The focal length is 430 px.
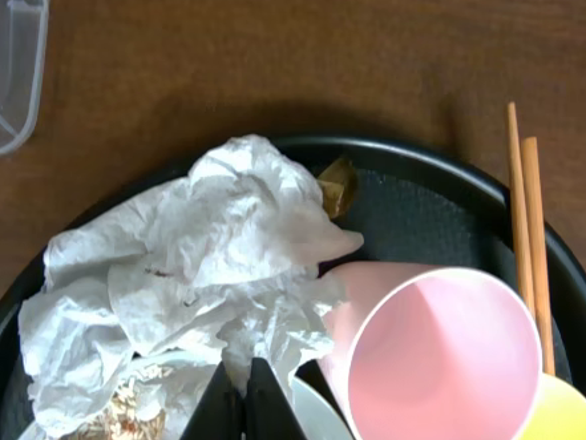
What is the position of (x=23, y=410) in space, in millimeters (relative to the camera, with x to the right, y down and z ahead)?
(-131, 93, 194)

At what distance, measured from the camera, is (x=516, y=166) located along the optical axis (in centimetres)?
22.8

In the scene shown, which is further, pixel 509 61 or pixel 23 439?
pixel 509 61

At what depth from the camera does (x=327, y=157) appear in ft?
0.724

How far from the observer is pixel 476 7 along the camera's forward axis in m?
0.255

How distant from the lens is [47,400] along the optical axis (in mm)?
146

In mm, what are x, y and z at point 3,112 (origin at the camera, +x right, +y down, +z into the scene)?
(-135, -51, 189)

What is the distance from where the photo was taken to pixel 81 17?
20.1 cm

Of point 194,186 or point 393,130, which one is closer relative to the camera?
point 194,186

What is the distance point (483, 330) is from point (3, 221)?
221 millimetres

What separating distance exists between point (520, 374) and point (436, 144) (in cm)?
13.0

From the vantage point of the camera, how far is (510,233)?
0.820ft

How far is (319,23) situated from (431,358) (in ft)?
0.581

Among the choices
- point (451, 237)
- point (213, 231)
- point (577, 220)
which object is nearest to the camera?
point (213, 231)

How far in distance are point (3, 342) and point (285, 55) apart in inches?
7.67

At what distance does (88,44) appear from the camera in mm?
202

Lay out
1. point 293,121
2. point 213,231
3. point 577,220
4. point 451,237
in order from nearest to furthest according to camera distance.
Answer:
point 213,231 → point 293,121 → point 451,237 → point 577,220

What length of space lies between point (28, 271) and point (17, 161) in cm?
5.6

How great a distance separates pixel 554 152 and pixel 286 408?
0.264 meters

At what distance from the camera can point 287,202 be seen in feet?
0.587

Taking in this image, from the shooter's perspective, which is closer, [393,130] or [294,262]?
[294,262]

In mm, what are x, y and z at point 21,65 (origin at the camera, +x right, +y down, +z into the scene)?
(-127, -73, 191)

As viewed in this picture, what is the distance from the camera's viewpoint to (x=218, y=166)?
0.184m
